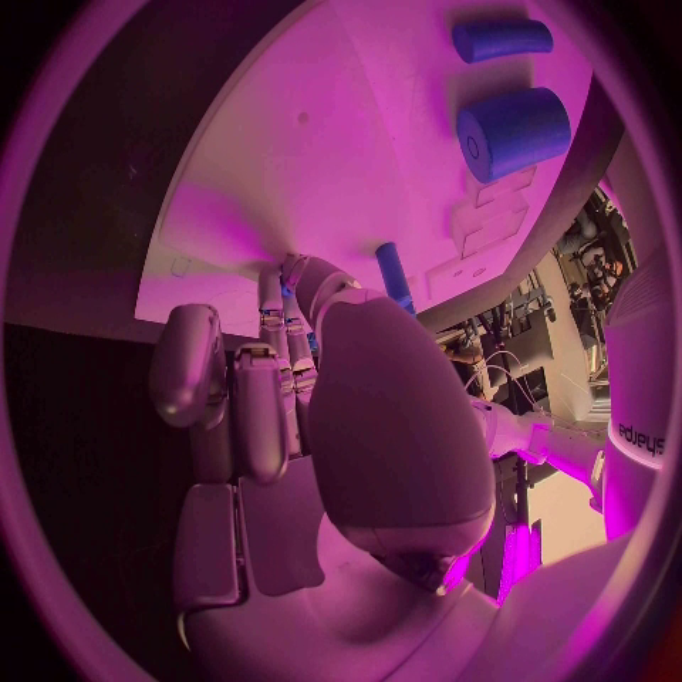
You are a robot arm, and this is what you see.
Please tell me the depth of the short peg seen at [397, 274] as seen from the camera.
about 124 millimetres
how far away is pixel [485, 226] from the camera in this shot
about 116 millimetres
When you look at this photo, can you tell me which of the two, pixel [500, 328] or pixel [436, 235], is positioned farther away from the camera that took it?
pixel [500, 328]
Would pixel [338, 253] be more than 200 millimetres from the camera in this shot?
nope
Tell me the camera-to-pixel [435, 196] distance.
about 110 millimetres
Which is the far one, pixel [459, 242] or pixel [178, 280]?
pixel [459, 242]
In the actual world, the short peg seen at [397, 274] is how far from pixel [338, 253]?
about 47 millimetres
